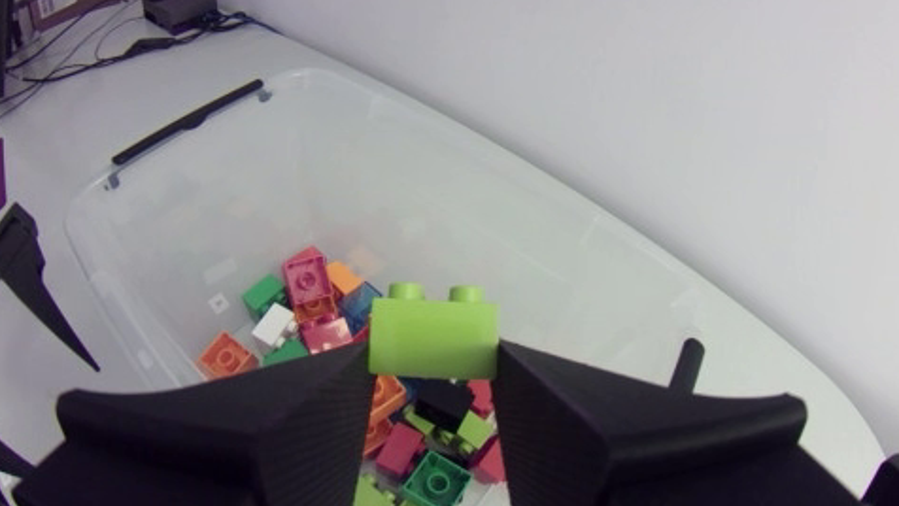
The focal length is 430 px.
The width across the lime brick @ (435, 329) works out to 2.0 centimeters.
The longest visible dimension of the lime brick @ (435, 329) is 3.2 centimeters.
